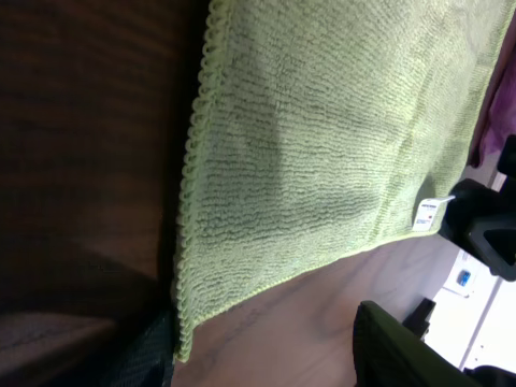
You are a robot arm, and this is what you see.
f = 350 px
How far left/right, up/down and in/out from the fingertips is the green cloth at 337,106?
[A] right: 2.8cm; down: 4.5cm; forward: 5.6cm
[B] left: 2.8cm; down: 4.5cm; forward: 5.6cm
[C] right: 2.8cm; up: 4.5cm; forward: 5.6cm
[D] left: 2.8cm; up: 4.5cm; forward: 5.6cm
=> C
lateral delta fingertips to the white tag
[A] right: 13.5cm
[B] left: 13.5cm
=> A
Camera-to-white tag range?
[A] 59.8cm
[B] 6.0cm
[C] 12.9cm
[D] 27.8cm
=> D
